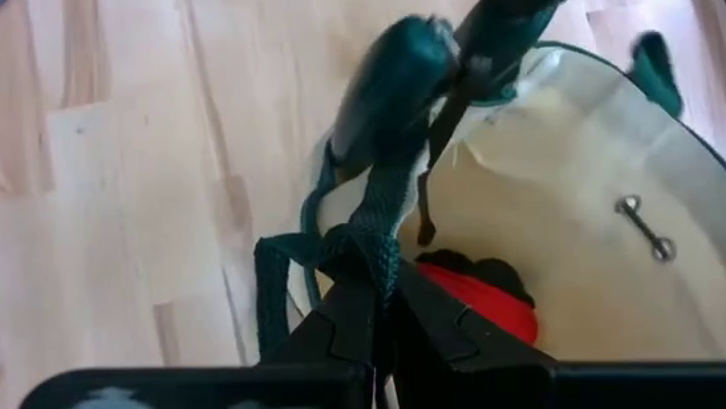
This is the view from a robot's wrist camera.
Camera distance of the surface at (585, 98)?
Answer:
Around 6.9 in.
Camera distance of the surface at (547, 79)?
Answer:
Around 6.8 in.
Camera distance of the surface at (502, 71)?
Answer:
Around 4.2 in.
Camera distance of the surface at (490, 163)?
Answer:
Around 7.8 in.
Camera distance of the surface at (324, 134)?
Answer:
Around 10.4 in.
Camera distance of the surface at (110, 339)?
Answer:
Around 9.4 in.
